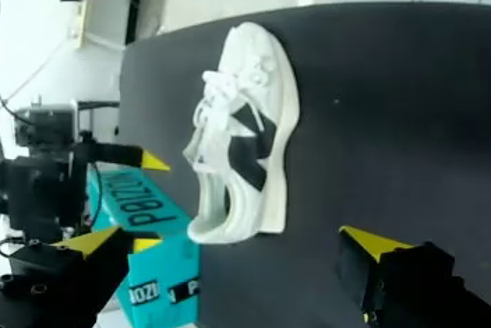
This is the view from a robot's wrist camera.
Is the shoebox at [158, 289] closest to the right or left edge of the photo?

Left

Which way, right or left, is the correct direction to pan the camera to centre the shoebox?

Left

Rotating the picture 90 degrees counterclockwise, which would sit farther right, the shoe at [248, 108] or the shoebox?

The shoebox

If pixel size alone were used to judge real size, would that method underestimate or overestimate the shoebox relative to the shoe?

Underestimate

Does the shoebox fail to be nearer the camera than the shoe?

Yes

